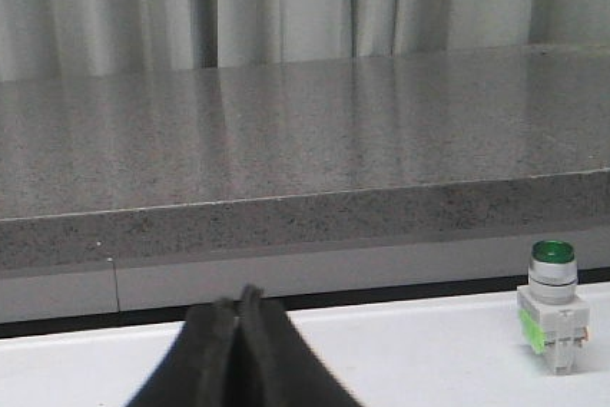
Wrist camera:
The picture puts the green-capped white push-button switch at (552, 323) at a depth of 0.436 m.
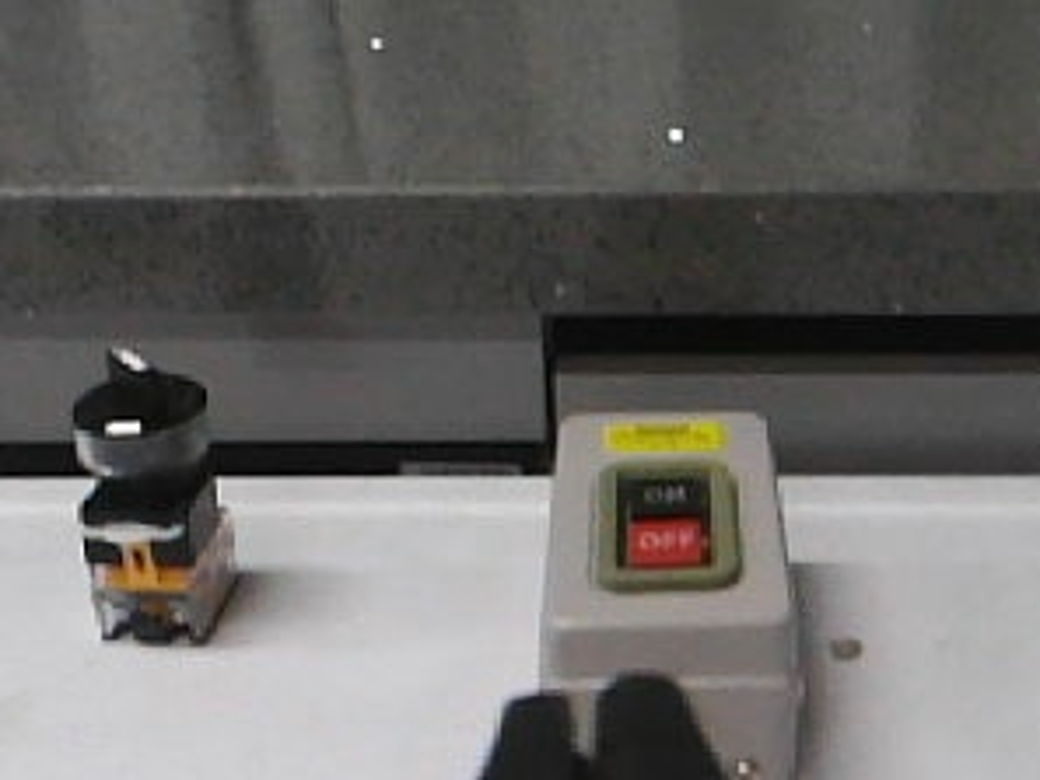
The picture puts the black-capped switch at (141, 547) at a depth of 0.448 m.
